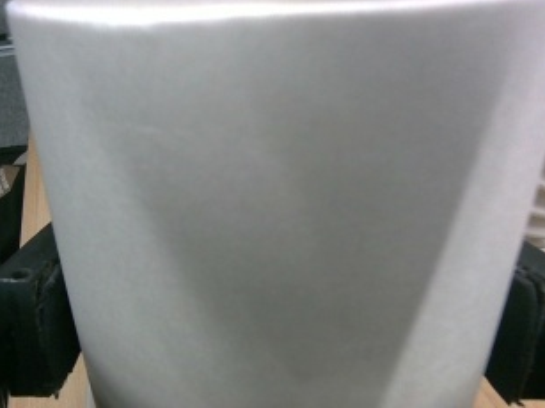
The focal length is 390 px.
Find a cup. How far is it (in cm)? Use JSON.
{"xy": [299, 196], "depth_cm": 4.3}
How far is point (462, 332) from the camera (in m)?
0.06
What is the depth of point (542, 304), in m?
0.07
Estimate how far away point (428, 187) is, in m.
0.04
